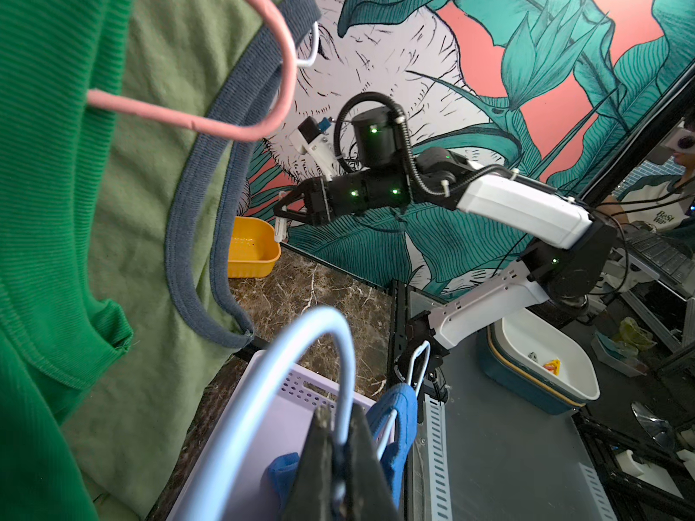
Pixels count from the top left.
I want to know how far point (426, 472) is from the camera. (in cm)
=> 54.3cm.
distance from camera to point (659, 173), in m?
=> 0.670m.
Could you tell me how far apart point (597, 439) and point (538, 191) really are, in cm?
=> 72.6cm.
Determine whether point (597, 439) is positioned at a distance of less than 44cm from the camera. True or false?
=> False.
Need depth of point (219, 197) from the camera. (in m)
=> 0.196m.
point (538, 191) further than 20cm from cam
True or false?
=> True.
